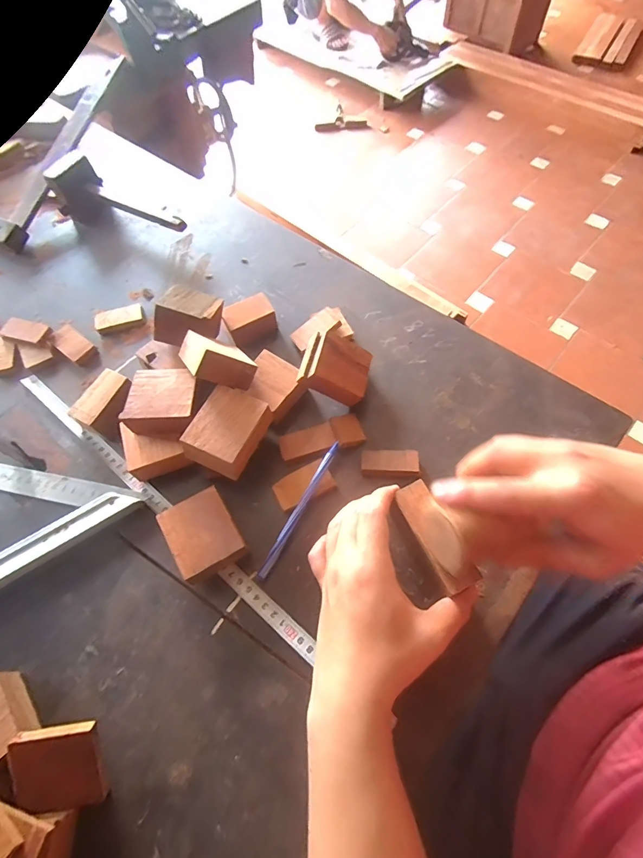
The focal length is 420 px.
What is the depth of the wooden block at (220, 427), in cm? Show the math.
Opposite edges: (247, 392), (202, 466)
True size ≈ 7.8 cm
Size in the image = √((247 - 202)² + (466 - 392)²) = 87 px
Depth = focal length × true size / size in the image = 420 × 7.8 / 87 = 37.7 cm
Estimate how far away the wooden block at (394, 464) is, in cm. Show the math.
Opposite edges: (360, 464), (420, 464)
True size ≈ 5.6 cm
Size in the image = 420 - 360 = 60 px
Depth = focal length × true size / size in the image = 420 × 5.6 / 60 = 39.2 cm
